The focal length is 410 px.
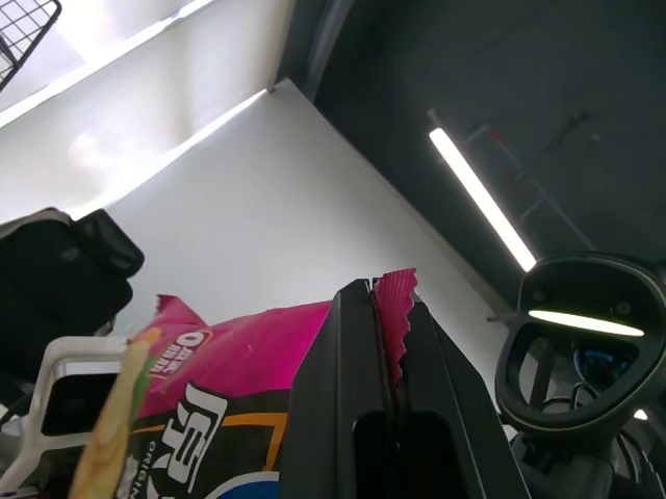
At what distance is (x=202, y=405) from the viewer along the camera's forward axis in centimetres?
11.3

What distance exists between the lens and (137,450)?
0.12m

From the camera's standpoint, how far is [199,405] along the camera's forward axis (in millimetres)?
114

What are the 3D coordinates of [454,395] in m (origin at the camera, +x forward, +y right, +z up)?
(0.064, 0.020, -0.023)

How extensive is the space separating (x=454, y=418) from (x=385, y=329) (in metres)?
0.02

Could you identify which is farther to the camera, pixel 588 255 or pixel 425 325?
pixel 588 255

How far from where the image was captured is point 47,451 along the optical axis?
0.20 metres

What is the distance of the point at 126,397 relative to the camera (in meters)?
0.15

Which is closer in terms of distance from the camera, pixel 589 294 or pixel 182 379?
pixel 182 379

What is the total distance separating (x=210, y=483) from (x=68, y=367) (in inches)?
5.94

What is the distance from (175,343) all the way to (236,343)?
0.05 meters

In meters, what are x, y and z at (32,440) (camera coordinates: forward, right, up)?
(0.200, -0.148, -0.095)

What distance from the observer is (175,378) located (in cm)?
13.1

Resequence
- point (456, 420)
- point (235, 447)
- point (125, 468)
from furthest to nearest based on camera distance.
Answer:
1. point (125, 468)
2. point (235, 447)
3. point (456, 420)

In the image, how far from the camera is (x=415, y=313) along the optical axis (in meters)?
0.08

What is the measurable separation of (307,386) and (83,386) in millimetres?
192

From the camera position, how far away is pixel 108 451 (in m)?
0.13

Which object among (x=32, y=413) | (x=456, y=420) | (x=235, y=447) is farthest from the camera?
(x=32, y=413)

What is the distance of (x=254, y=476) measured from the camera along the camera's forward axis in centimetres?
9.0

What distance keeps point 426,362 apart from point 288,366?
4.7 centimetres

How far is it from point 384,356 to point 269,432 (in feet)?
0.14

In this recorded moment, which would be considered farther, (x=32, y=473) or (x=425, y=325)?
(x=32, y=473)

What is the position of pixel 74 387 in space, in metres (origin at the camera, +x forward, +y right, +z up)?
(0.205, -0.131, -0.070)
